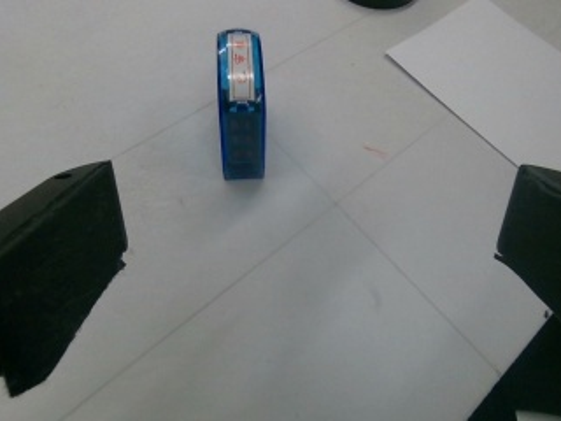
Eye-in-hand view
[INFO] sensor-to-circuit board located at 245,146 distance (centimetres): Not in view
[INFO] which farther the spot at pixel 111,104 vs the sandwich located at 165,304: Sandwich not visible
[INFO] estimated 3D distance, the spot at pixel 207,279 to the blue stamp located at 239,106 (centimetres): 8
